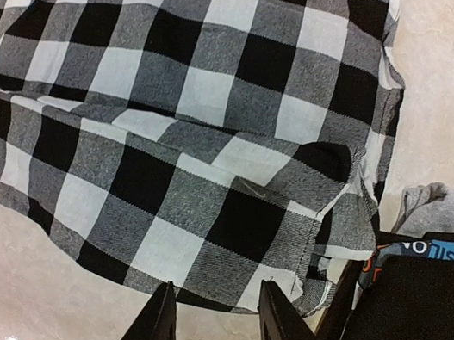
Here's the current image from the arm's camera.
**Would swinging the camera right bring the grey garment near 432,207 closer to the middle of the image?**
yes

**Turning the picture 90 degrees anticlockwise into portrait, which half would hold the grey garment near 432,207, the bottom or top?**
top

